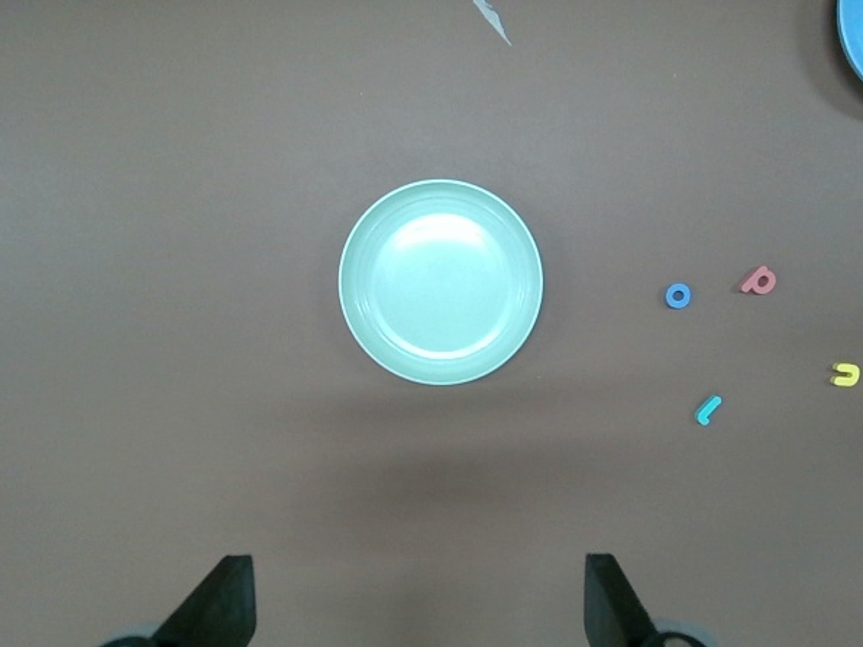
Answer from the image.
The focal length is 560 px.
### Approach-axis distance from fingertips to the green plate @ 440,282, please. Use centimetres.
40.8cm

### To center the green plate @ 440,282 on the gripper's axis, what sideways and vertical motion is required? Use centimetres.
0.6cm left, 9.8cm up

